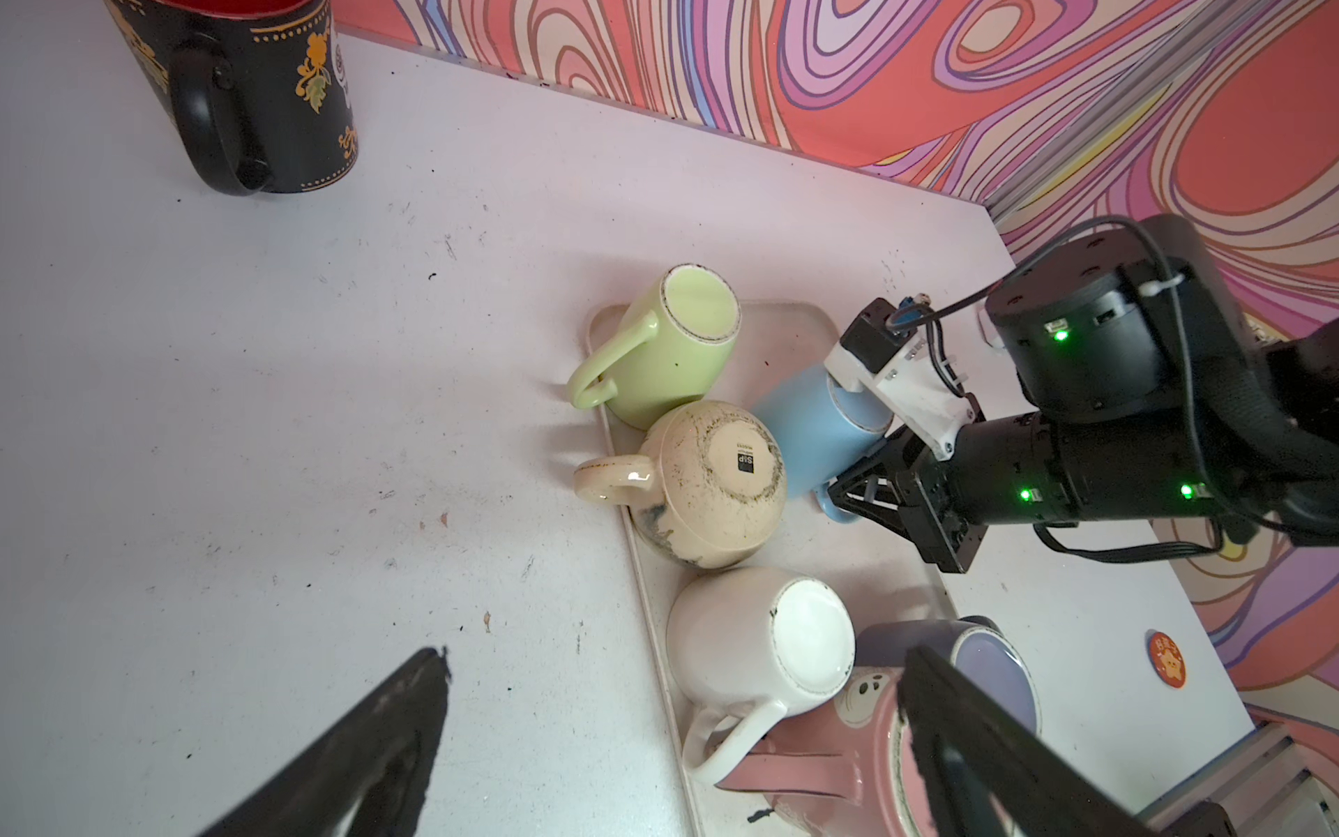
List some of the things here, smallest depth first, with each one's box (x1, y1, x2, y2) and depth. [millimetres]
pink mug: [718, 668, 937, 837]; 222 mm
white mug: [667, 567, 855, 785]; 236 mm
beige mug: [574, 400, 787, 569]; 265 mm
black floral mug: [105, 0, 358, 195]; 274 mm
green mug: [568, 264, 741, 430]; 287 mm
blue mug: [855, 616, 1041, 734]; 296 mm
white tray: [585, 301, 954, 837]; 396 mm
round orange sticker: [1147, 632, 1187, 688]; 492 mm

